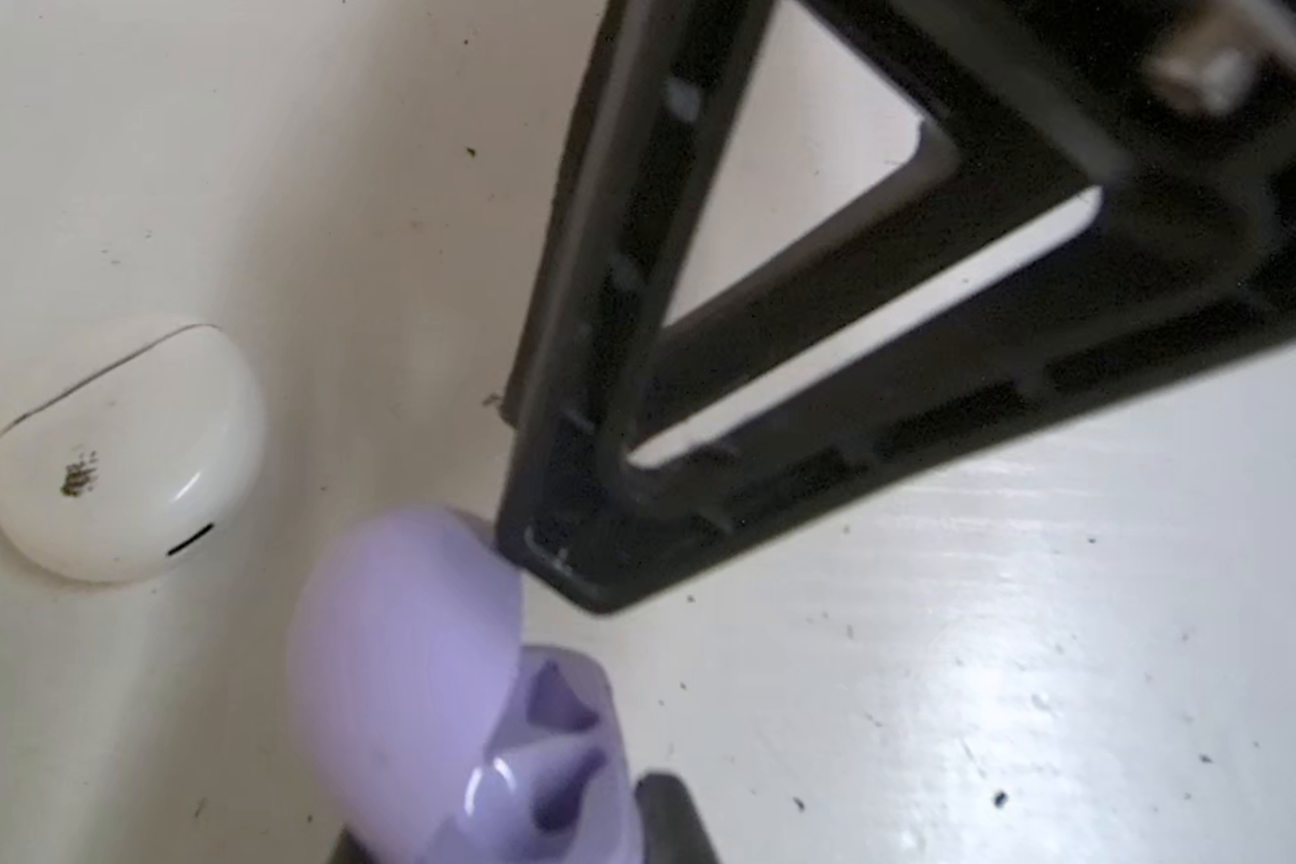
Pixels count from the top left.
For a two-finger grasp, how wide is the lid, in m? Leave out the unit. Answer: 0.020
Could you estimate how far the lavender charging case is from the camera, in m? Leave out the unit. Answer: 0.076
how far away is the lid from the camera in this shot
[m] Leave out the unit. Answer: 0.083
